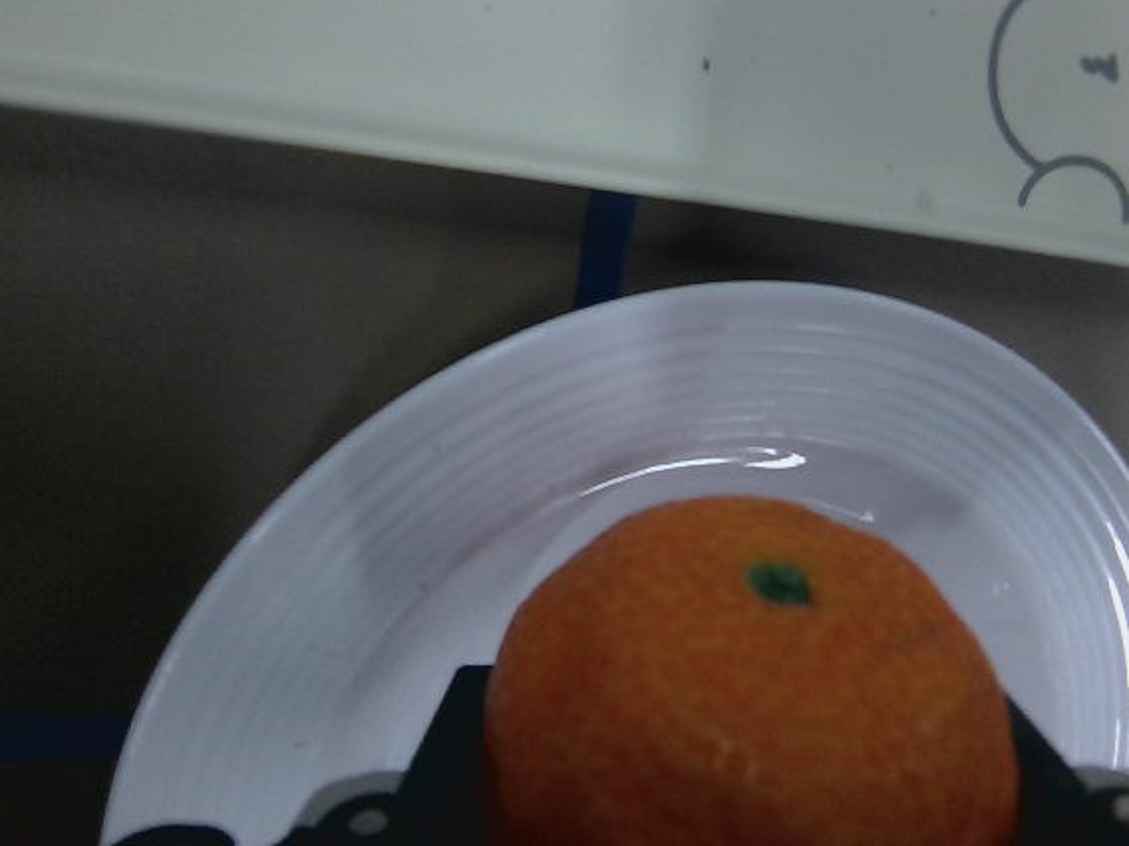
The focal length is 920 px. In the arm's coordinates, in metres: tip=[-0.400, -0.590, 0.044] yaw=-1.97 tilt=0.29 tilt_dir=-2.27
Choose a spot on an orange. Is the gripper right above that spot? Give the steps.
Orange: pixel (740, 672)
Where the gripper would land: (648, 606)
Error right in the picture ≈ -0.008 m (as if seen from straight overhead; perspective puts the point's pixel right of the landing spot)
Error up in the picture ≈ 0.025 m (as if seen from straight overhead; perspective puts the point's pixel below the landing spot)
Picture right, in the arm's axes = (cos(yaw), sin(yaw)) = (cos(-1.97), sin(-1.97)) = (-0.389, -0.921)
Picture up, in the arm's axes = (-sin(yaw), cos(yaw)) = (0.921, -0.389)
Move = error right · picture right + error up · picture up = -0.008 · (-0.389, -0.921) + 0.025 · (0.921, -0.389) = (0.026, -0.002) m
Goal = tip + move = (-0.400, -0.590) + (0.026, -0.002) = (-0.374, -0.592) m
Length of the move = √(0.026² + (-0.002)²) = 0.026 m
Lined up (within 0.02 m)? 0.026 ≥ 0.02, so no
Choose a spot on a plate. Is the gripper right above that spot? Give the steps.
Plate: pixel (849, 404)
Where the gripper would land: (648, 606)
Error right in the picture ≈ 0.032 m
Error up in the picture ≈ 0.048 m
Picture right, in the arm's axes = (cos(yaw), sin(yaw)) = (cos(-1.97), sin(-1.97)) = (-0.389, -0.921)
Picture up, in the arm's axes = (-sin(yaw), cos(yaw)) = (0.921, -0.389)
Move = error right · picture right + error up · picture up = 0.032 · (-0.389, -0.921) + 0.048 · (0.921, -0.389) = (0.032, -0.048) m
Goal = tip + move = (-0.400, -0.590) + (0.032, -0.048) = (-0.368, -0.638) m
Length of the move = √(0.032² + (-0.048)²) = 0.058 m
Lined up (within 0.02 m)? 0.058 ≥ 0.02, so no
